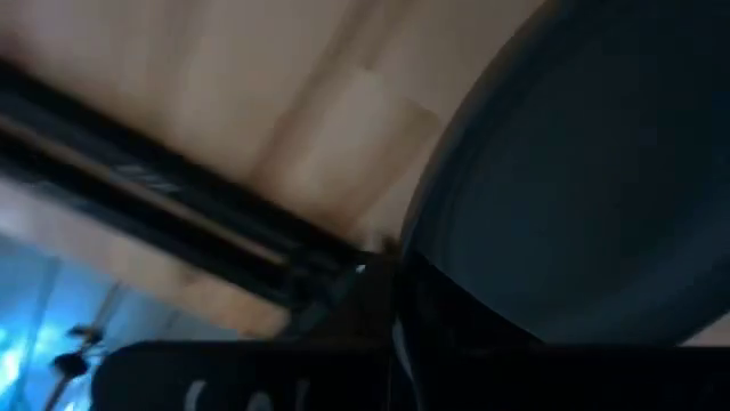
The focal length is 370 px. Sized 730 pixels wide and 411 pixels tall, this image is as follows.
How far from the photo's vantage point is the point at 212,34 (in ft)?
0.524

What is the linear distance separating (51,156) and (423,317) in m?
0.240

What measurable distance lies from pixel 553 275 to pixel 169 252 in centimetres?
22.9

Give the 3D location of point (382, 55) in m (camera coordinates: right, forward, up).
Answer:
(0.006, 0.155, 0.065)

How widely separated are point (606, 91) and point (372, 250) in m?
0.155

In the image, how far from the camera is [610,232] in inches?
5.79

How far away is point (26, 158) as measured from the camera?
21.0cm

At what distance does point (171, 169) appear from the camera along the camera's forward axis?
206 millimetres

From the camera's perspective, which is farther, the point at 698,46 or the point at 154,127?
the point at 154,127

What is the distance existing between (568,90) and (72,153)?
24.6 cm

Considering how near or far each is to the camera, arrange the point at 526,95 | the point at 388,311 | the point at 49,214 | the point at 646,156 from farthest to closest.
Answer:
the point at 49,214 > the point at 646,156 > the point at 526,95 > the point at 388,311

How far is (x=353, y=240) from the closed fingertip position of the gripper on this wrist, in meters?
0.127

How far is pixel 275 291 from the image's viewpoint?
25.4cm

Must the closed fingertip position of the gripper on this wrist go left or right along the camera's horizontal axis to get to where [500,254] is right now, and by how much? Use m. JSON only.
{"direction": "right", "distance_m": 0.038}

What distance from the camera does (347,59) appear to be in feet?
0.521

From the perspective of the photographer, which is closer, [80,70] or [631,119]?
[631,119]

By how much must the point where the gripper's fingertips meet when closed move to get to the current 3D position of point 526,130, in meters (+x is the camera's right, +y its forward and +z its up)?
(0.038, 0.002, 0.043)

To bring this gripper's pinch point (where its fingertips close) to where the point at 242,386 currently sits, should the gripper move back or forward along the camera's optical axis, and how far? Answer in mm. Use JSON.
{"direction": "back", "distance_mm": 75}

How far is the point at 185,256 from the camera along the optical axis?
0.245 meters

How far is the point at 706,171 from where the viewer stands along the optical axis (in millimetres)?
142

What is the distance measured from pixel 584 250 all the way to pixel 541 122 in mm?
66

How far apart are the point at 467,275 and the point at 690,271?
0.392 ft

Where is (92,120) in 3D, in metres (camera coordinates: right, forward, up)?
(-0.147, 0.195, 0.048)

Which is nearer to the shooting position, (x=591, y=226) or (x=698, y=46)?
(x=698, y=46)

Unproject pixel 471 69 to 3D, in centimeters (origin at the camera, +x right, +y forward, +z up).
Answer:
(4.3, 15.3, 5.8)

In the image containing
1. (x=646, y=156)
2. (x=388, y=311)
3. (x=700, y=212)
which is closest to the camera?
(x=388, y=311)

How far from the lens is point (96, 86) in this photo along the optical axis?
0.613ft
